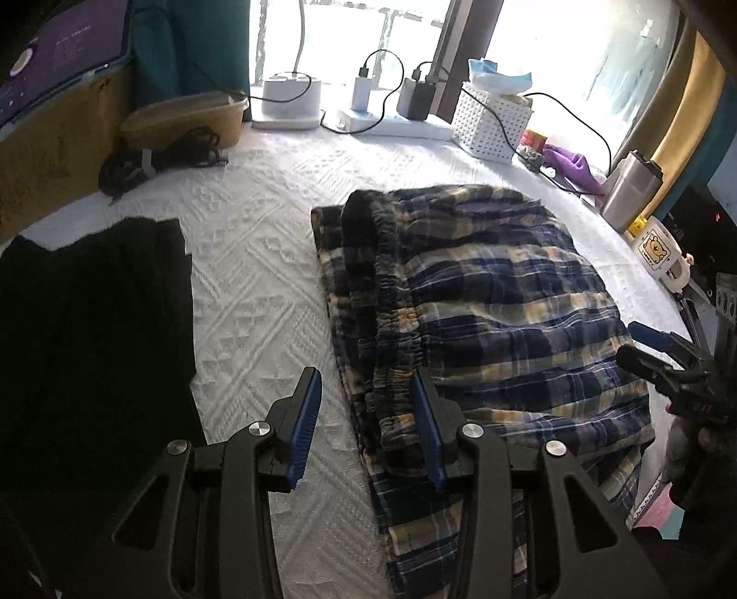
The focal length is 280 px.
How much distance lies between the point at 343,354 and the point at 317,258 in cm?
7.7

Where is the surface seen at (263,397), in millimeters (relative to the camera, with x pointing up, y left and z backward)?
(-46, 52, -132)

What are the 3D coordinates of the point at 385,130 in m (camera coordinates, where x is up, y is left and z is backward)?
(0.257, -0.026, -0.357)

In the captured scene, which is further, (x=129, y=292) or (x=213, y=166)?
(x=213, y=166)

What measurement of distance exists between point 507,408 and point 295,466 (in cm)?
10.3

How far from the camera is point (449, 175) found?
0.32m

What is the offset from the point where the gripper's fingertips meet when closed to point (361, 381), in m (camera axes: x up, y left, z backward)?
(-0.002, 0.003, -0.005)

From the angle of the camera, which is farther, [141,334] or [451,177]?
[451,177]

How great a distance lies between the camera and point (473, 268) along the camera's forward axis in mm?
143

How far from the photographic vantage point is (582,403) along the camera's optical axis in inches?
5.03

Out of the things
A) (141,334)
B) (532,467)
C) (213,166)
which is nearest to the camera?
(532,467)

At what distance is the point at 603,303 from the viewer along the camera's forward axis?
0.587 ft

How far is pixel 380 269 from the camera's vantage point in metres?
0.13

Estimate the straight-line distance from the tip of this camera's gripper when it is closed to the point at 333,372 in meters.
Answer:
0.03

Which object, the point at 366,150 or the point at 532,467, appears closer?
the point at 532,467

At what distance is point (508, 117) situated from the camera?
32.3cm

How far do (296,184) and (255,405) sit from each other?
20.1 centimetres

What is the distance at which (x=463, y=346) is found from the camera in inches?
4.85

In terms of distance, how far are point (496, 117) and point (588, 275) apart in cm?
28.2

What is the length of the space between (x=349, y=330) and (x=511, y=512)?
0.384 ft

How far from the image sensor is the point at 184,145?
22.1 centimetres

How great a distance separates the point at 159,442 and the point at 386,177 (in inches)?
11.78

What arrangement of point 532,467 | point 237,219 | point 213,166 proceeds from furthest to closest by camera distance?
point 213,166, point 237,219, point 532,467

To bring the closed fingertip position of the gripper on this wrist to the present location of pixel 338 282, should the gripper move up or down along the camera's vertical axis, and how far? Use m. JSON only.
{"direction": "up", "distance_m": 0.049}

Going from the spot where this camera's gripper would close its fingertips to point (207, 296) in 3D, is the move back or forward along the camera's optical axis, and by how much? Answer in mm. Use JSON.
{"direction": "forward", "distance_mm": 27}

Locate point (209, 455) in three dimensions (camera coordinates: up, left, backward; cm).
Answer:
(-4.4, 4.7, -6.6)

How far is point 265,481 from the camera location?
64 mm
